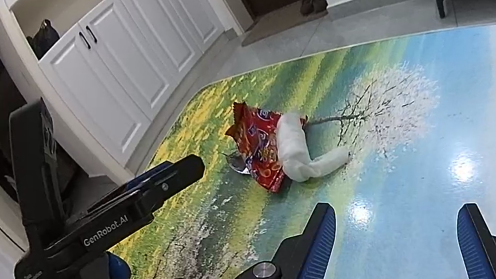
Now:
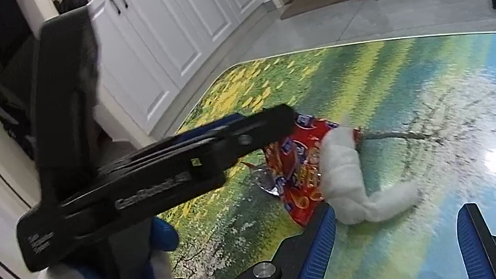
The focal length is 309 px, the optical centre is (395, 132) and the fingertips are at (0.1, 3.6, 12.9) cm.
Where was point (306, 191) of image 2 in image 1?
[268, 165]
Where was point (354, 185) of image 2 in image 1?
[299, 150]
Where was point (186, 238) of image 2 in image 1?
[176, 223]
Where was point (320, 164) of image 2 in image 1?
[277, 143]
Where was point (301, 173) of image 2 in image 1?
[264, 152]
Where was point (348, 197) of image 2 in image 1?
[296, 158]
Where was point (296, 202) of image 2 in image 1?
[261, 172]
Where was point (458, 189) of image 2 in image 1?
[377, 148]
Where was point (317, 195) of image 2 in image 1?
[276, 166]
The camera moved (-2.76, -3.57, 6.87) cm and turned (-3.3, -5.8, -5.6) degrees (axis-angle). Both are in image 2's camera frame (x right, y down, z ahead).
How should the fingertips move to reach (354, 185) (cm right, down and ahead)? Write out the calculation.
In image 1: (299, 150)
Lens distortion: small
Corrected for the turn = (299, 150) rotated by (3.3, 5.8, 5.6) degrees = (332, 124)
Disparity in y = 124 - 185 = -61 px
Pixels from centre = 124 - 132 = -8 px
Depth = (focal length * move down - pixels from centre * move ahead) / disparity = (309 * (-3.57) - (-8) * 6.87) / (-61) = (-1103.13 - (-54.96)) / (-61) = -1048.17 / (-61) = 17.2 cm
Right of the camera = (x - centre x) * depth / focal length = (354 - 395) * 17.2 / 309 = -2.3 cm
Down from the camera = (y - centre y) * depth / focal length = (185 - 132) * 17.2 / 309 = 3.0 cm
Offset = (right, down, depth) - fingertips = (-2.3, 3.0, 17.2) - (0.1, 3.6, 12.9) = (-2.4, -0.6, 4.3) cm
Would the fingertips close on that exact spot? no
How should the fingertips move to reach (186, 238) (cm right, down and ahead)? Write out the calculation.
In image 1: (176, 223)
Lens distortion: too large to triangulate
Depth ~ 22.1 cm
Right of the camera ~ -19.2 cm
Down from the camera ~ 9.7 cm
Offset = (right, down, depth) - fingertips = (-19.2, 9.7, 22.1) - (0.1, 3.6, 12.9) = (-19.3, 6.1, 9.2) cm
Would the fingertips close on that exact spot? no
